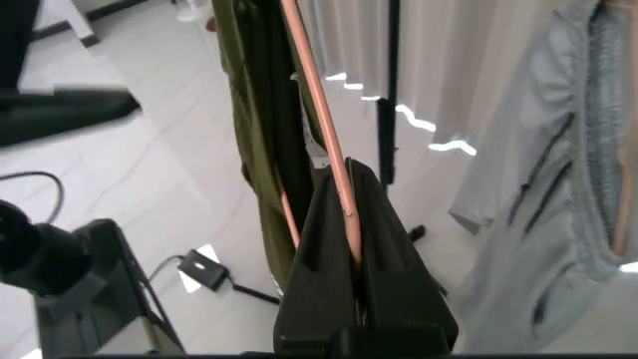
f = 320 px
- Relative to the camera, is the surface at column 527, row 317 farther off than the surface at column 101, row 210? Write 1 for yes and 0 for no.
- 0
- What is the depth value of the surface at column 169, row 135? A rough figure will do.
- About 201 cm
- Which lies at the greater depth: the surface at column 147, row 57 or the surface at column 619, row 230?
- The surface at column 147, row 57
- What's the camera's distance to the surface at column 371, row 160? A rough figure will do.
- About 159 cm
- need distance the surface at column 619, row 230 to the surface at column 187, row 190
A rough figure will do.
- About 170 cm
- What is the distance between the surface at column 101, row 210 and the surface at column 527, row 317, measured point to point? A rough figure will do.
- About 195 cm
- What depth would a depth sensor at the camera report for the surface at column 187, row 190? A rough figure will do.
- About 169 cm
